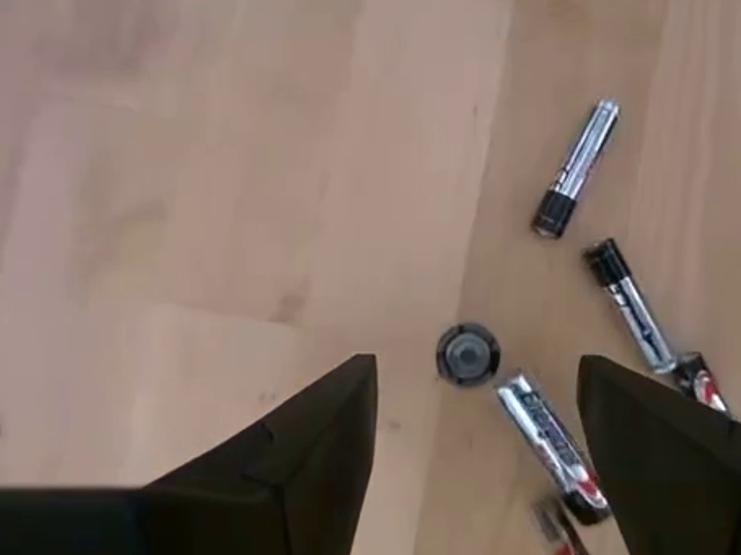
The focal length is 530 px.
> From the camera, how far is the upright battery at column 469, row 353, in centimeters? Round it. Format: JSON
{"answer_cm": 15}
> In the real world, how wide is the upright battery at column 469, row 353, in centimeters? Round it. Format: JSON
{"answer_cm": 2}
